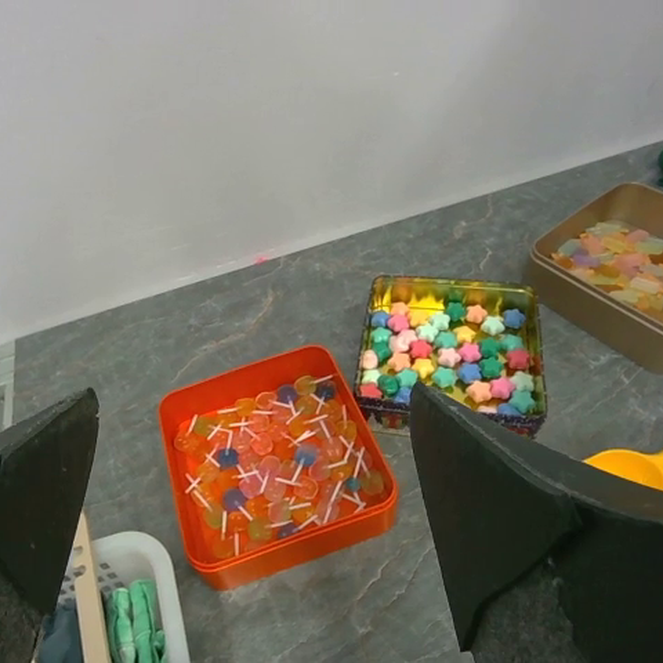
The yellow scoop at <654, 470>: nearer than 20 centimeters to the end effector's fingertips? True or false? false
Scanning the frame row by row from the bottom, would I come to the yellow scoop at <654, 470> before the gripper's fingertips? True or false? true
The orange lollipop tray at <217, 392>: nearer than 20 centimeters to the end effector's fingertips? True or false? false
